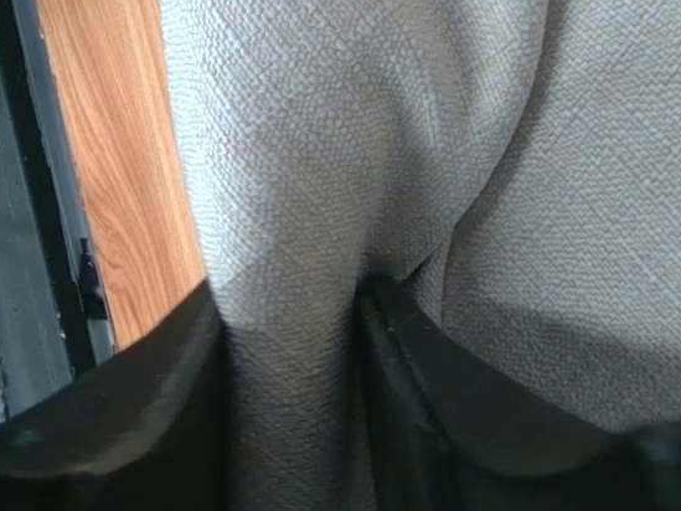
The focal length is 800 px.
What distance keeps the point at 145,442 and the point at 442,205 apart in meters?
0.071

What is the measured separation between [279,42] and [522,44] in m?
0.035

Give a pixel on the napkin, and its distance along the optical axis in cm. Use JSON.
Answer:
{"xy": [646, 29], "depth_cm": 10.7}

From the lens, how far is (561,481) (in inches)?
1.72

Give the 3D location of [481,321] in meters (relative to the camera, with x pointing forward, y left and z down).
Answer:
(0.137, -0.024, 0.011)

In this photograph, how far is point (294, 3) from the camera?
11.1cm

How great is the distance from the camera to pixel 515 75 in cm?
11.7

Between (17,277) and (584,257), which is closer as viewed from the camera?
(584,257)

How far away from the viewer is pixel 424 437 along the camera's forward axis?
7.6 cm

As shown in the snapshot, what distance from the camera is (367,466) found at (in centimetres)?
13.2

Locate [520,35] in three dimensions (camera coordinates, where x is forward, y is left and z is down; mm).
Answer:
(114, -26, -32)

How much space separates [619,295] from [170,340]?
64mm

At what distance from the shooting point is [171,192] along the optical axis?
211 mm

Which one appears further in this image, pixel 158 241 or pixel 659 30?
pixel 158 241

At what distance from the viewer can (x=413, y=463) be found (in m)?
0.080

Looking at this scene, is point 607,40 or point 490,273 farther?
point 490,273

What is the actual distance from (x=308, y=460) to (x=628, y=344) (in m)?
0.050

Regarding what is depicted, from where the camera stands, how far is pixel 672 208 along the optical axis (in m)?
0.110
